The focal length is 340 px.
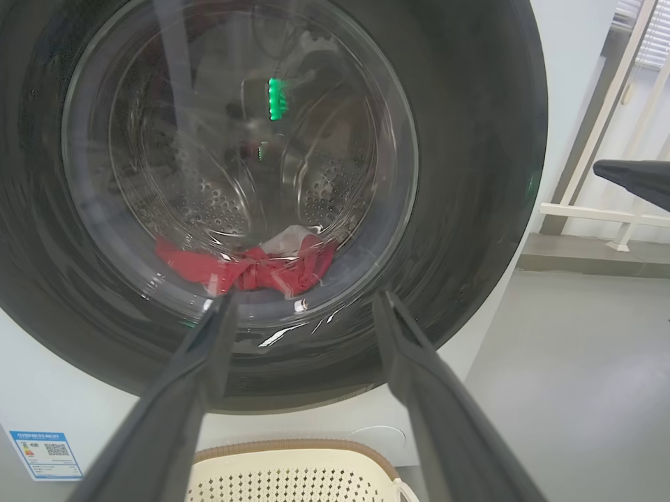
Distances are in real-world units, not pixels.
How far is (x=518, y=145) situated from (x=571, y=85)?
0.335 feet

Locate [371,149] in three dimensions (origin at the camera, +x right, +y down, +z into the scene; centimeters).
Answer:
(3.6, -9.9, 33.9)

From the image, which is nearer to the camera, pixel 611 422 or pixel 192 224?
pixel 192 224

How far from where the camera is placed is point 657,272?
1525 millimetres

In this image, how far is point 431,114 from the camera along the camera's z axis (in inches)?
11.04

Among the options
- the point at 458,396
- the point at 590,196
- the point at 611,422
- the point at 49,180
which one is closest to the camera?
the point at 458,396

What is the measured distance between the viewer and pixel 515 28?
238mm

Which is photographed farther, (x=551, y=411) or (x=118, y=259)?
(x=551, y=411)

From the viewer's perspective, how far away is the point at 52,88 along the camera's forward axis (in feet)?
0.803

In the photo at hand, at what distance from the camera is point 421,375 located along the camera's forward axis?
0.072m

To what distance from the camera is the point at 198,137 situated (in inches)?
13.15

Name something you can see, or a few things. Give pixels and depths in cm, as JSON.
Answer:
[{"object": "steel drum", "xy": [205, 202], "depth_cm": 37.4}, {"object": "bright red clothes", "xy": [250, 268], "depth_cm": 40.8}, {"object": "large round washing machine door", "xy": [477, 208], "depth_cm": 31.2}]

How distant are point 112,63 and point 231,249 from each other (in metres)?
0.211

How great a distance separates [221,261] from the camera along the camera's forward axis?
0.399 metres

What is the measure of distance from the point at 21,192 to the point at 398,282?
34.5 centimetres

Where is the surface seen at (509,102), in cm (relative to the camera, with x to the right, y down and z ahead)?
(13.3, -11.2, 26.6)

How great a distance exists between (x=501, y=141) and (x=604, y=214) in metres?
1.717

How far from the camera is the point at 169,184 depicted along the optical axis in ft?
1.170
